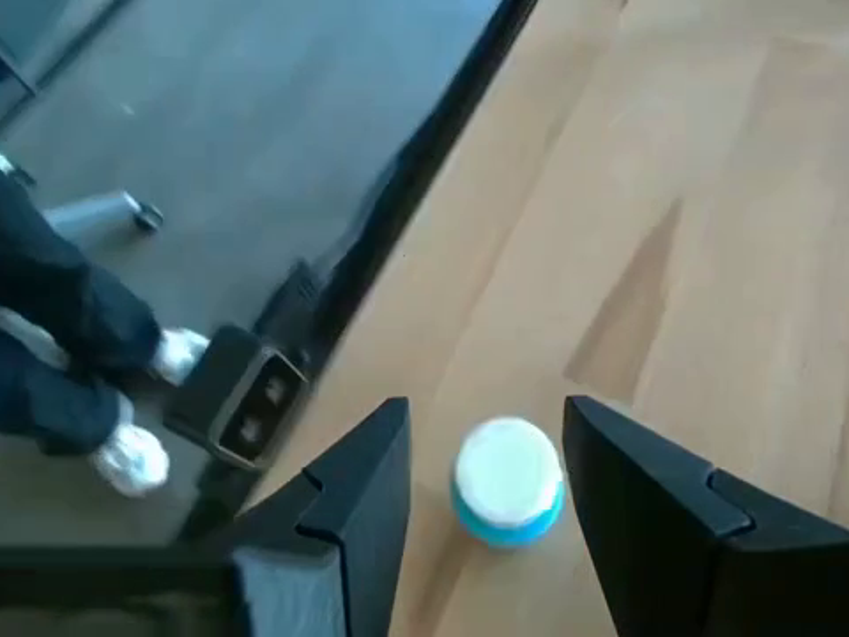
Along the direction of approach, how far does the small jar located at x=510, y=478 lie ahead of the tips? About 2.7 centimeters.
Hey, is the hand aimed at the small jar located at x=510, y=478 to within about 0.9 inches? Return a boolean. False
